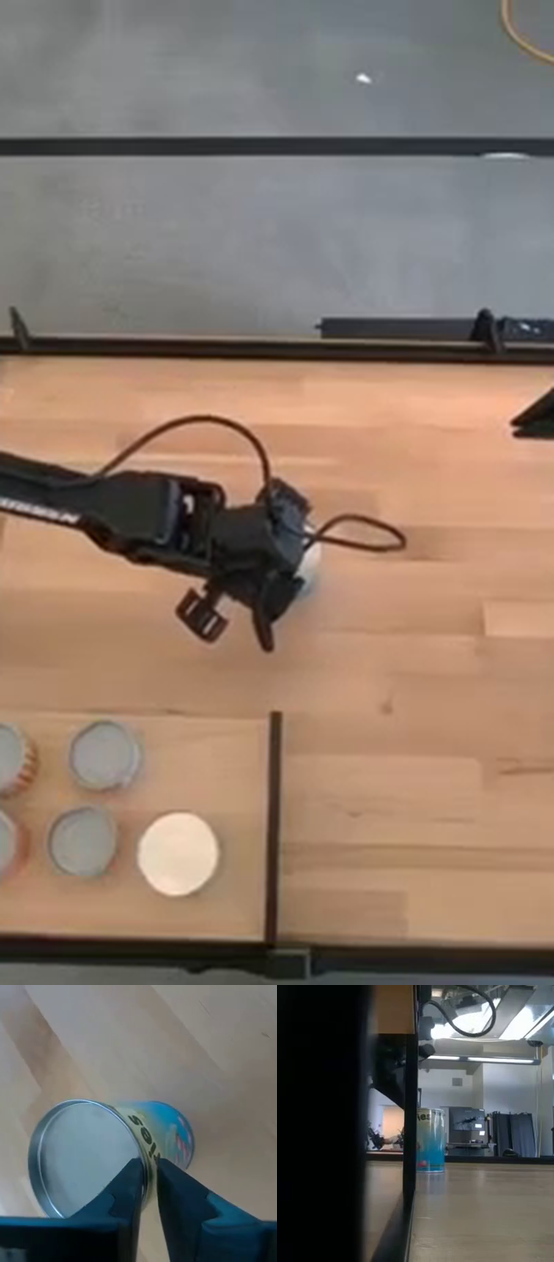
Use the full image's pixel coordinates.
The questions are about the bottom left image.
Question: Where does the blue can @ (107, 1158) sit, left or right, with respect to the gripper?
[a] left
[b] right
Answer: [a]

